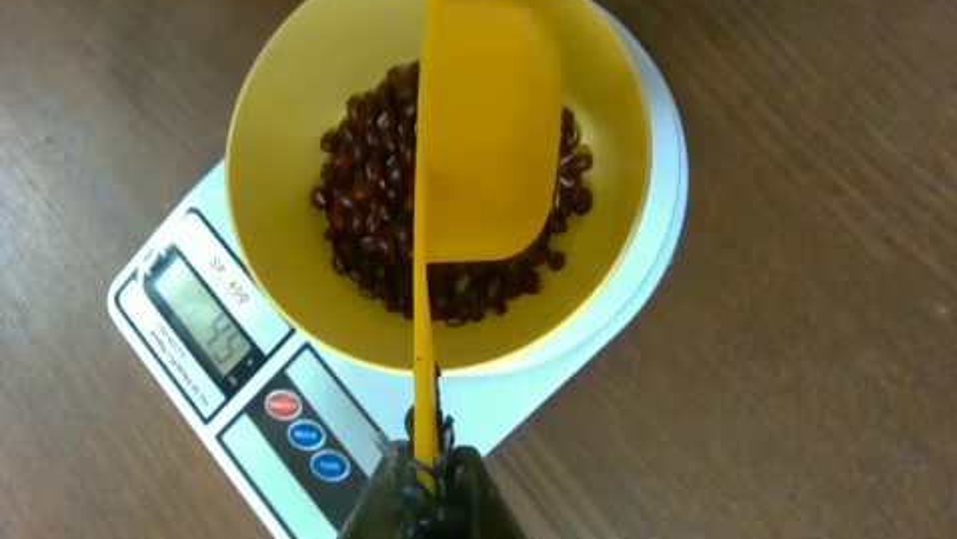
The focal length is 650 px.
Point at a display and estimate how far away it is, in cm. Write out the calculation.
Location: (197, 309)
Edges: (163, 267), (237, 362)
Size in pixels = √((237 - 163)² + (362 - 267)²) = 120 px
Physical size ≈ 5.0 cm
Distance from the camera = focal length × physical size / size in pixels = 650 × 5.0 / 120 = 27.1 cm
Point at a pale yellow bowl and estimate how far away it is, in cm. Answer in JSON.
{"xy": [353, 31], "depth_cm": 20.5}
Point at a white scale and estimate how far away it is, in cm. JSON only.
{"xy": [285, 409], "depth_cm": 24.5}
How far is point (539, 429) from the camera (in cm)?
24.4
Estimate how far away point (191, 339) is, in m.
0.258
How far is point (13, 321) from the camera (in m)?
0.296
